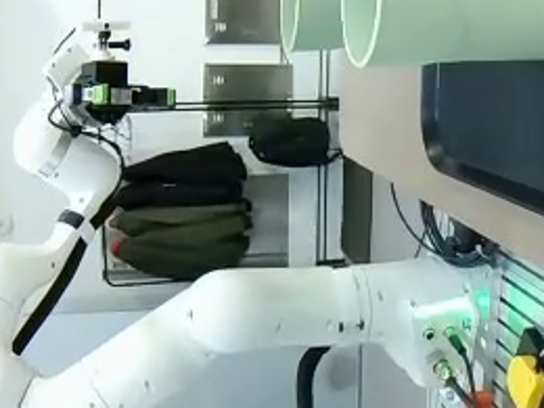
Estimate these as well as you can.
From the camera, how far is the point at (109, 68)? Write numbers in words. one hundred three centimetres
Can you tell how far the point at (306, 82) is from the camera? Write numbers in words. four hundred forty-two centimetres
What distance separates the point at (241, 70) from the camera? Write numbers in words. four hundred thirty-seven centimetres
